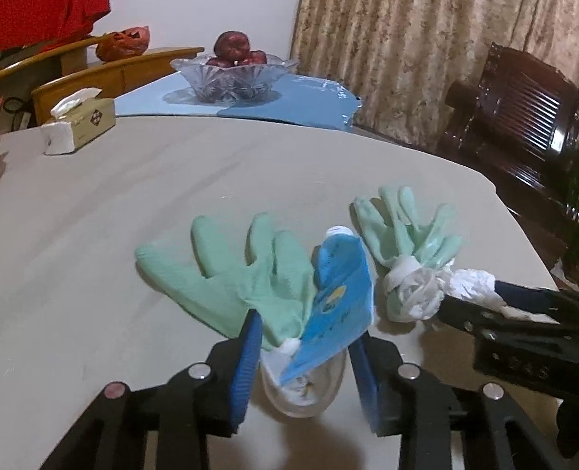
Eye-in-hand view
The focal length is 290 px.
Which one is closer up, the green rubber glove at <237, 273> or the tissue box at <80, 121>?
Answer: green rubber glove
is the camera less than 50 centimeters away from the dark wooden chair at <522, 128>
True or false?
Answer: false
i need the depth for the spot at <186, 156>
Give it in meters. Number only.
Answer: 0.326
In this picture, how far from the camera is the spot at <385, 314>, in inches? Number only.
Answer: 7.1
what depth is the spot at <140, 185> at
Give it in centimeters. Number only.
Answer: 27.3
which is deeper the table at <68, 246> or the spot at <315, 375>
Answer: table at <68, 246>
